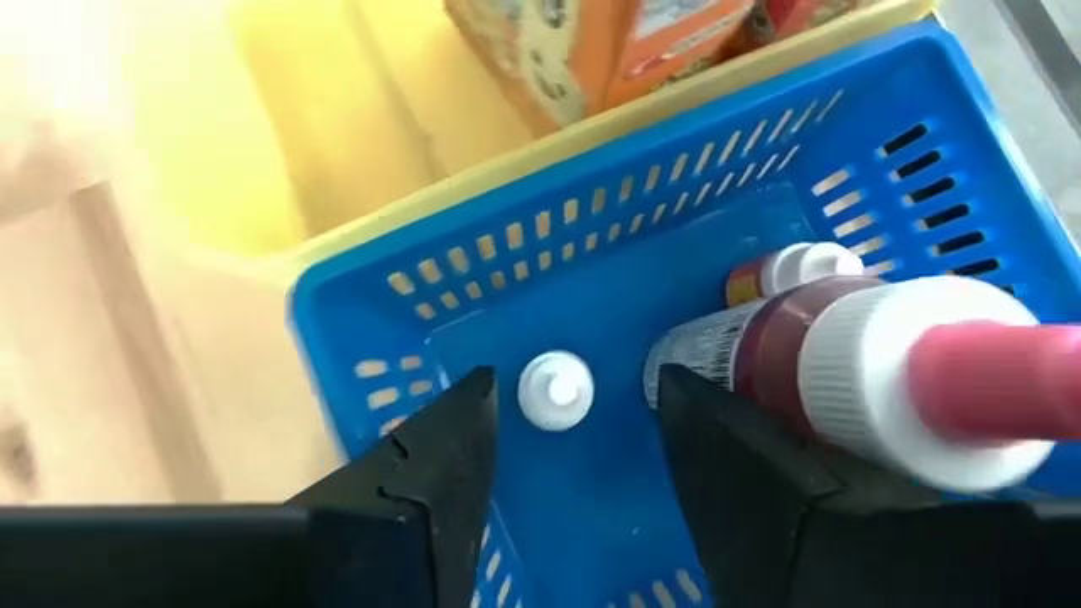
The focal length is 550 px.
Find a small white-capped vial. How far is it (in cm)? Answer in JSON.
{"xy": [556, 389], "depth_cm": 12.1}
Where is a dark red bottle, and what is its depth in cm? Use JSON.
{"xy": [879, 380], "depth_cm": 6.7}
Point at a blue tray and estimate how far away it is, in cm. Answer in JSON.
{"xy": [391, 287], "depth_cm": 11.9}
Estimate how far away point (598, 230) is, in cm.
14.1
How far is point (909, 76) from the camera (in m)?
0.12
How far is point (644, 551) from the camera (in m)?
0.15
